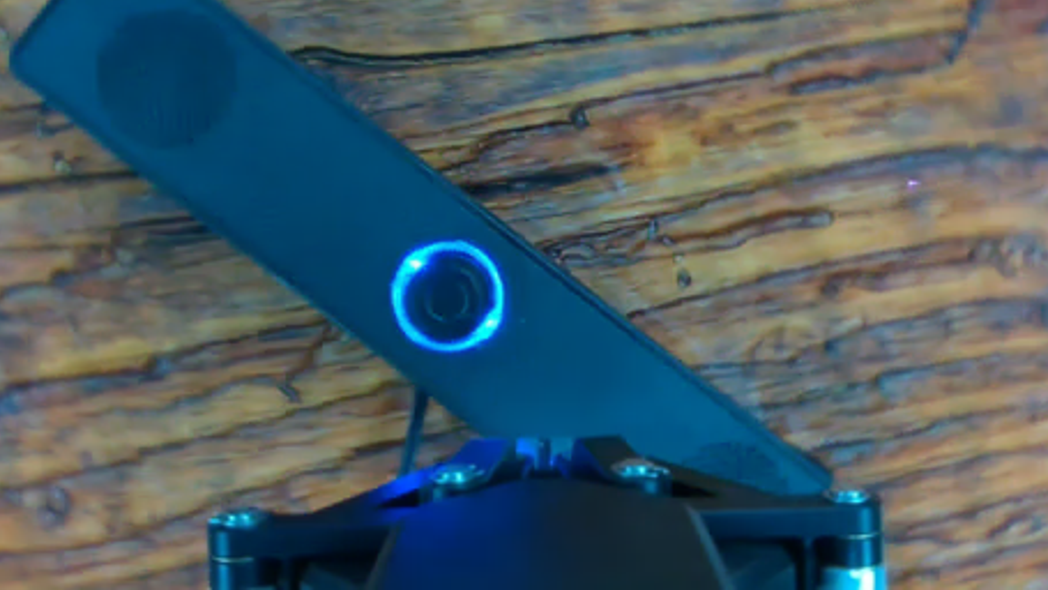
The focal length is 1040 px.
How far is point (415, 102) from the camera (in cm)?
39.1
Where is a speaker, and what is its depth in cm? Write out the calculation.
Pixel: (137, 56)
Edge pixels: (364, 339), (471, 201)
Apparent size = √((471 - 364)² + (339 - 201)²) = 175 px
Real size ≈ 5.7 cm
Distance = focal length · real size / apparent size = 1040 · 5.7 / 175 = 33.9 cm
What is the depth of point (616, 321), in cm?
34.1
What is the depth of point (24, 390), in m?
0.398
